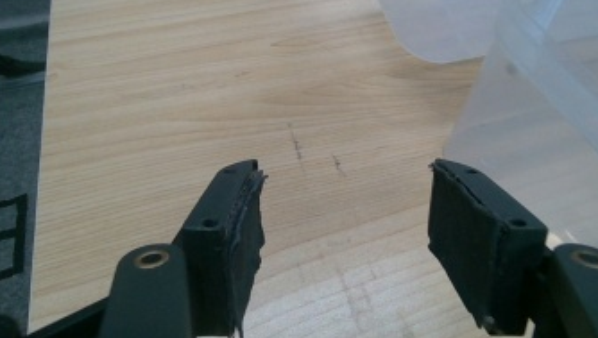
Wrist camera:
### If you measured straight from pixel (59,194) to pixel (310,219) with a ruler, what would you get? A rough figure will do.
About 14 centimetres

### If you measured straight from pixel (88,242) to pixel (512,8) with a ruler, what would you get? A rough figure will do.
About 23 centimetres

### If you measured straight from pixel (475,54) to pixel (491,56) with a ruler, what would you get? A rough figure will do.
About 11 centimetres

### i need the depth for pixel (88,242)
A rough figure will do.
About 21 centimetres

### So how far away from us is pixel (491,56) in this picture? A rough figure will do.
About 18 centimetres

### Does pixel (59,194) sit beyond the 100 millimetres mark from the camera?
Yes

